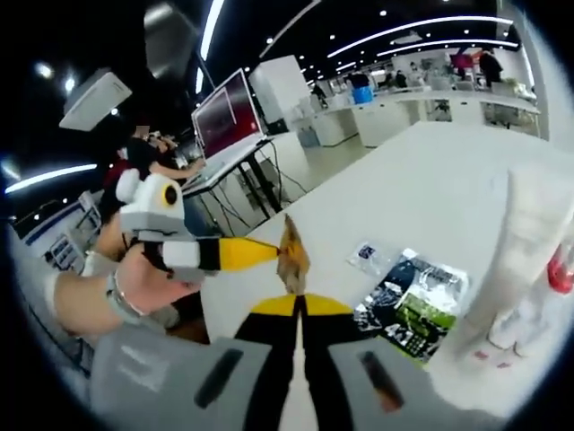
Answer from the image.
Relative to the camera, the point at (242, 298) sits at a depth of 29.5 centimeters.
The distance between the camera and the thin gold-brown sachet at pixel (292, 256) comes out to 12.5 centimeters.
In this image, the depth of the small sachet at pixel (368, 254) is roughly 27.4 centimeters.
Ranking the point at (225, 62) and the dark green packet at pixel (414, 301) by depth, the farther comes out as the point at (225, 62).
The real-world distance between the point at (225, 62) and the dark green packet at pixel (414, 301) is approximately 482.1 centimeters.
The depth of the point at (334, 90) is 463.0 centimeters.
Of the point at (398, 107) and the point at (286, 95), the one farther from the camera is the point at (286, 95).
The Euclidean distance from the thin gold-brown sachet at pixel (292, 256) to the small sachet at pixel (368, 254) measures 19.1 centimeters.
